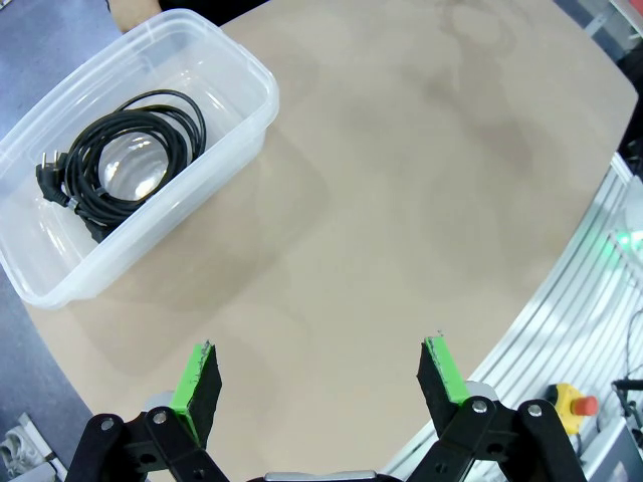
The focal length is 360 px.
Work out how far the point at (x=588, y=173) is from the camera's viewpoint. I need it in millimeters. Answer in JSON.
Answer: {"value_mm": 496}
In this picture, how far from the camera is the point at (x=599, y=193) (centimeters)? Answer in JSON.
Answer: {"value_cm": 66.6}
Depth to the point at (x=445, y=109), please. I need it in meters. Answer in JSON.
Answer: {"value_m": 0.481}
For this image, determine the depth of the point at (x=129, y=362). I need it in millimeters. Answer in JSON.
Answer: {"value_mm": 365}
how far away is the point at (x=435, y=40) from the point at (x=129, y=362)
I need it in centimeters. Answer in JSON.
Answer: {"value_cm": 64.3}
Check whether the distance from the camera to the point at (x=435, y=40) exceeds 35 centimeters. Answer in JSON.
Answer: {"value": true}
